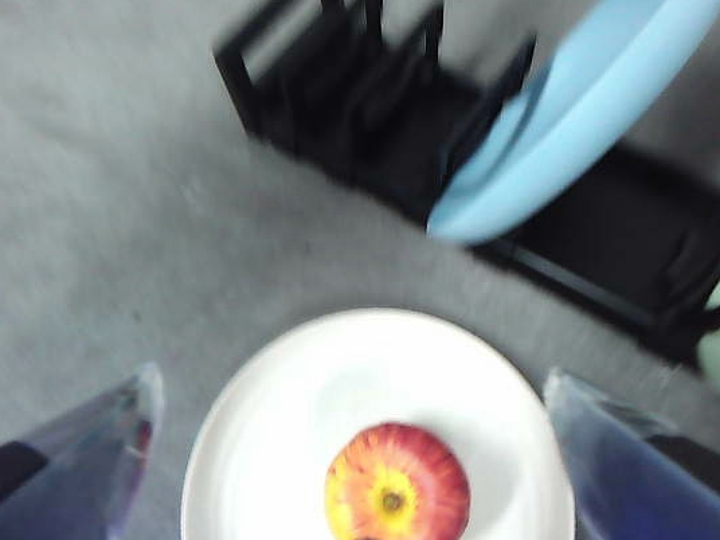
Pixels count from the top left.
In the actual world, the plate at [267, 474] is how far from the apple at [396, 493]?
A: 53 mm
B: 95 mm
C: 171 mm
B

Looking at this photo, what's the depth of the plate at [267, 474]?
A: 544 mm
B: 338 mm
B

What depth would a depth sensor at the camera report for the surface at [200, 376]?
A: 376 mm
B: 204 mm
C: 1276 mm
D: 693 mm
A

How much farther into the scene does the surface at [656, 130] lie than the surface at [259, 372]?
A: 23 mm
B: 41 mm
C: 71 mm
C

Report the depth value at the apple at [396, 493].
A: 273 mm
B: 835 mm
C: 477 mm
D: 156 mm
A

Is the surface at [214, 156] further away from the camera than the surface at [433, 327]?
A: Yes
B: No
A

